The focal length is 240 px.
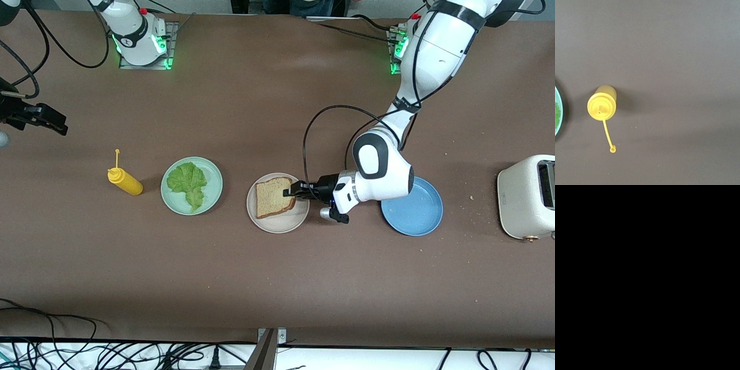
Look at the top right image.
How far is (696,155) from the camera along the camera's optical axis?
1.867ft

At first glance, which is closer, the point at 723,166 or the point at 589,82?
the point at 589,82

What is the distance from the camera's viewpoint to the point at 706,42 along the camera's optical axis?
1.737ft

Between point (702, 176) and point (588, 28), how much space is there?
1.411 ft

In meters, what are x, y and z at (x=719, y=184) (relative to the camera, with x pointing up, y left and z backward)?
(-0.225, -0.176, -0.588)

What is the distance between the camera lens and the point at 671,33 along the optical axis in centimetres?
51.8

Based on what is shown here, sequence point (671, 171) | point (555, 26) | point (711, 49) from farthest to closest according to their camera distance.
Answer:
point (671, 171), point (711, 49), point (555, 26)

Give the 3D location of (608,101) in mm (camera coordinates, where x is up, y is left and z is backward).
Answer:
(-15, 62, -381)

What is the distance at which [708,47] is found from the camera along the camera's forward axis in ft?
1.744

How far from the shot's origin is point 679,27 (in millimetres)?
518

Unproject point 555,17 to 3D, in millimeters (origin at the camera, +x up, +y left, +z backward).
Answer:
(155, 191, -486)

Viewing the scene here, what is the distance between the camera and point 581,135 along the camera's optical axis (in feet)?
1.744

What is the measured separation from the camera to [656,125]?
21.54 inches

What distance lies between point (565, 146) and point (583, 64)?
0.639ft

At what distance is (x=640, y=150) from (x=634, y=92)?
0.452 ft

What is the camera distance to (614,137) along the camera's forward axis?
54.1cm

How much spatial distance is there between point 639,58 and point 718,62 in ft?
0.557

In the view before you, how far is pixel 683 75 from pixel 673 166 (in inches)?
8.46

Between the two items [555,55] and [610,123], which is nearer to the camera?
[555,55]

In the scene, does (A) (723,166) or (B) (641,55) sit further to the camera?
(A) (723,166)

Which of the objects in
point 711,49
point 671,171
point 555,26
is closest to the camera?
point 555,26

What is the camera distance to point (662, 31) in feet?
1.691

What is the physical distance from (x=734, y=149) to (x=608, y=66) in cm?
35.0
